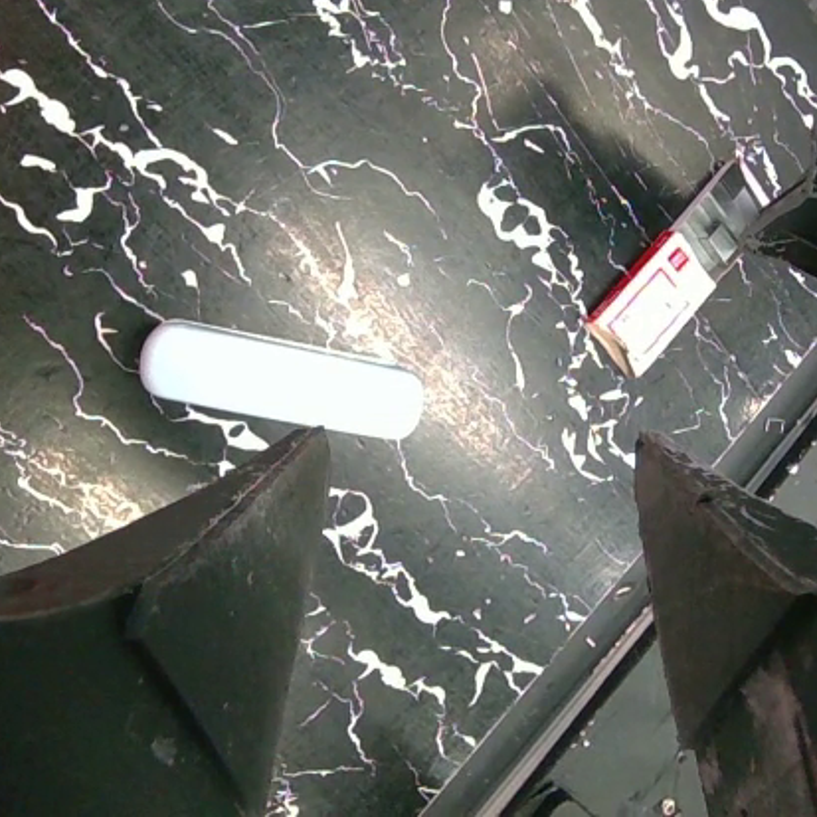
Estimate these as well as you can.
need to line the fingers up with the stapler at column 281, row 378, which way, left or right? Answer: Left
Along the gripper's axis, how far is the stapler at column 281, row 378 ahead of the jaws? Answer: 9.4 centimetres
